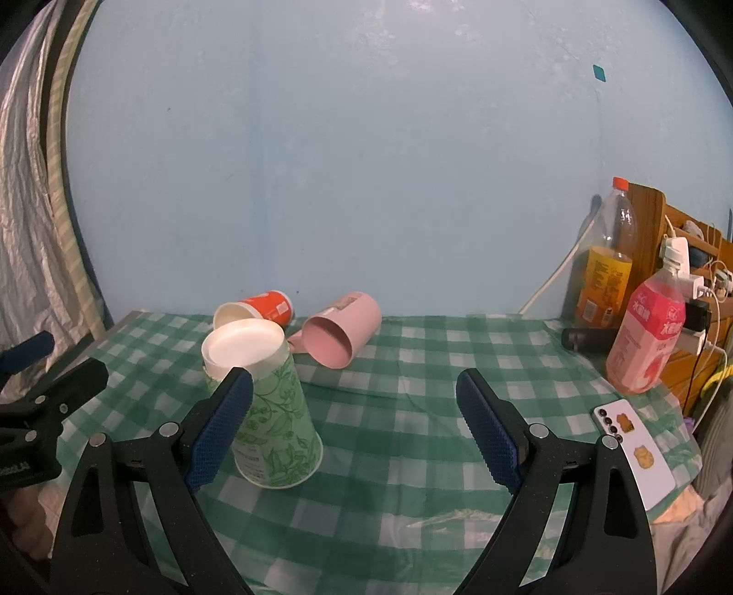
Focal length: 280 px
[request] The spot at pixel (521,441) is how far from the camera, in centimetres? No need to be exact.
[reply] Around 6 cm.
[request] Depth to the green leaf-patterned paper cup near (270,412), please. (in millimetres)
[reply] That's 173 mm.
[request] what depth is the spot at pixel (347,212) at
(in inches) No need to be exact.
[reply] Close to 16 in.
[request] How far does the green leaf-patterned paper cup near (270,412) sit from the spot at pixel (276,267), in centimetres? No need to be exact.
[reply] About 30 cm.
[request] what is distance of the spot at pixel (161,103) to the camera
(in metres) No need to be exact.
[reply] Looks like 0.32 m.
